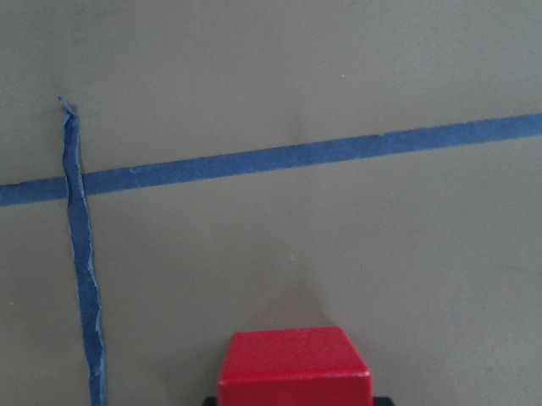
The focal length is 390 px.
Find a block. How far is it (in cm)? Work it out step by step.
Position in the image: (296, 367)
Endpoints: (222, 366), (366, 366)
Size in pixels = 366 − 222 = 144 px
True size ≈ 4.9 cm
Distance = focal length × true size ÷ size in pixels = 390 × 4.9 ÷ 144 = 13.3 cm
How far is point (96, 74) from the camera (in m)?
0.179
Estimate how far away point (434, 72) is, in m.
0.180
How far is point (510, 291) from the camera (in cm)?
17.9
